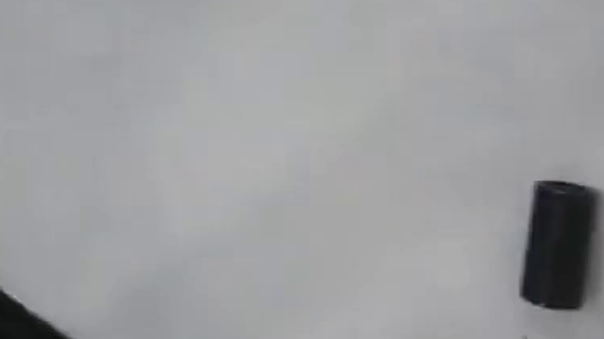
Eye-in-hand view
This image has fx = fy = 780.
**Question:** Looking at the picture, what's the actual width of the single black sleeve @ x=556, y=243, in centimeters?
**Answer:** Approximately 2.2 centimeters

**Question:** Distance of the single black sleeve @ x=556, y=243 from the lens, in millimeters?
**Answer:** Approximately 223 millimeters

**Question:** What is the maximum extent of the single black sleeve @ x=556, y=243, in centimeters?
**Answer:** Approximately 3.7 centimeters

